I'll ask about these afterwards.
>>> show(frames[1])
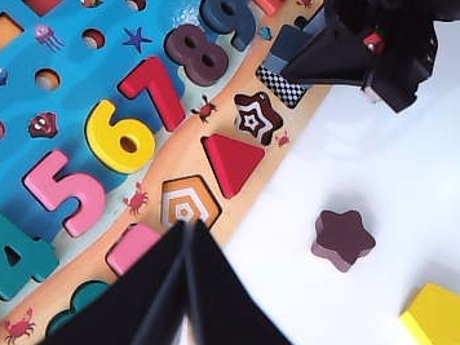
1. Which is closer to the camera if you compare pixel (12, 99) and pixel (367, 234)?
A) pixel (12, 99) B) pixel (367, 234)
A) pixel (12, 99)
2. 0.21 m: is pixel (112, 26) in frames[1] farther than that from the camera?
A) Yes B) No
A) Yes
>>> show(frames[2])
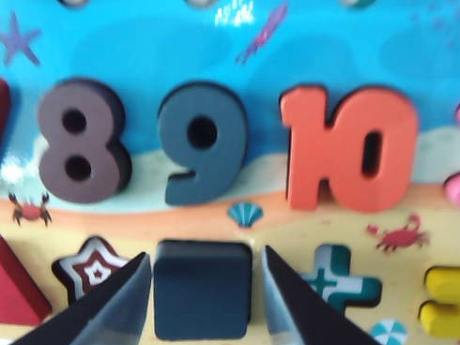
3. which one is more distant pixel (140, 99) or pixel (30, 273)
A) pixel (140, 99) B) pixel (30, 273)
B) pixel (30, 273)
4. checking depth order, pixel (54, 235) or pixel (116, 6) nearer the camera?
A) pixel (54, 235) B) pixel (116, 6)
B) pixel (116, 6)
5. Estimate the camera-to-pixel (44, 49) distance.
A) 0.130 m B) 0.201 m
A) 0.130 m
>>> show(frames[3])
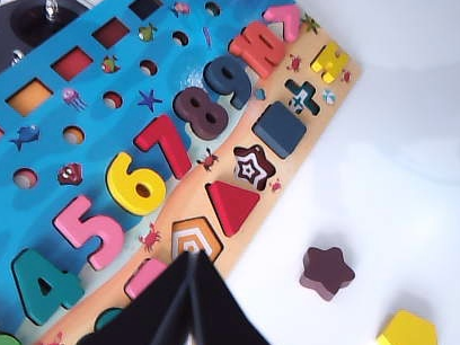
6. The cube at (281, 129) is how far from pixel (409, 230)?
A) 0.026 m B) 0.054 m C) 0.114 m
C) 0.114 m
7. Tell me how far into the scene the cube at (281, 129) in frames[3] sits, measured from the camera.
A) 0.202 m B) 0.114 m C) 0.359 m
C) 0.359 m
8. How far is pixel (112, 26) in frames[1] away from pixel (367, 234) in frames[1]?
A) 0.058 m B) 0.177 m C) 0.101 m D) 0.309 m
B) 0.177 m
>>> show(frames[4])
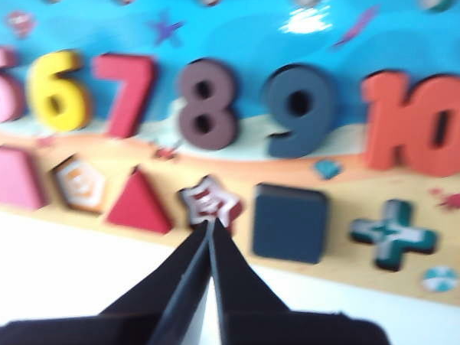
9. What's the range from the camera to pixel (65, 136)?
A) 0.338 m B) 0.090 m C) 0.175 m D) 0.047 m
C) 0.175 m
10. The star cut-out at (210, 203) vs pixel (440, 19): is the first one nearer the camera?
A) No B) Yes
A) No
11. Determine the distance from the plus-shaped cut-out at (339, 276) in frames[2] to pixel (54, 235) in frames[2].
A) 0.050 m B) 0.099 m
B) 0.099 m
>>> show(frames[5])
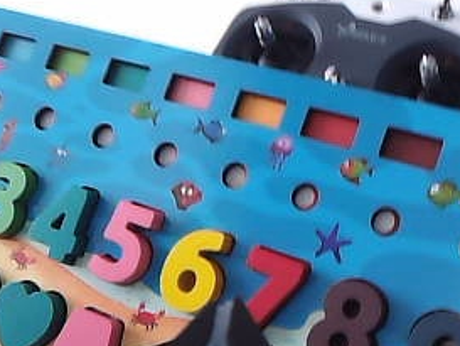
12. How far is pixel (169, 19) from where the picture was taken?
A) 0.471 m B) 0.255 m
A) 0.471 m
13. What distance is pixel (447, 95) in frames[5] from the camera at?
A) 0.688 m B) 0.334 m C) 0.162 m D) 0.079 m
B) 0.334 m
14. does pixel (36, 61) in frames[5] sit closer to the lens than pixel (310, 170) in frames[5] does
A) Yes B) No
B) No
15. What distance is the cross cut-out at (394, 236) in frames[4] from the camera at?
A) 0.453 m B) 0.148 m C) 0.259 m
B) 0.148 m
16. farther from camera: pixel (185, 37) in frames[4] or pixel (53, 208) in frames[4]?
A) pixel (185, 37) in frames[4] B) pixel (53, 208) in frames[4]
B) pixel (53, 208) in frames[4]
